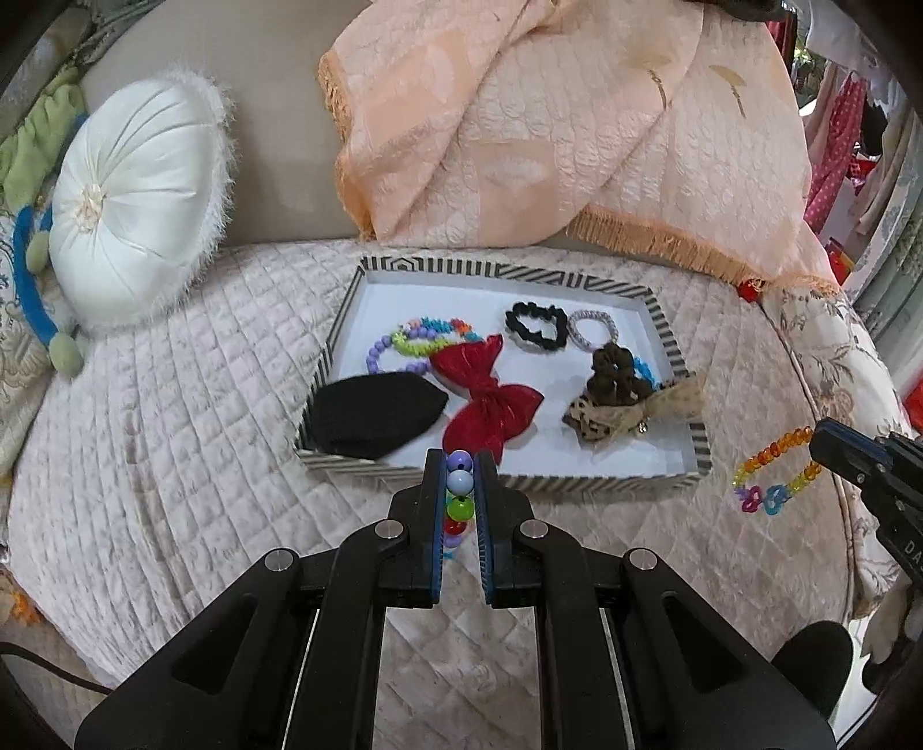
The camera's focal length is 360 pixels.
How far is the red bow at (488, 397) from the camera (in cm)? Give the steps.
True span ~ 10.0 cm
Edges: (481, 341), (498, 463)
Span in pixels = sqrt((498 - 481)**2 + (463 - 341)**2) = 123 px
Depth = focal length * true span / span in pixels = 360 * 10.0 / 123 = 29.3 cm
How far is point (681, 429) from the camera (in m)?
0.279
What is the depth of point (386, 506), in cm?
24.5
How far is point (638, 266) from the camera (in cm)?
44.8
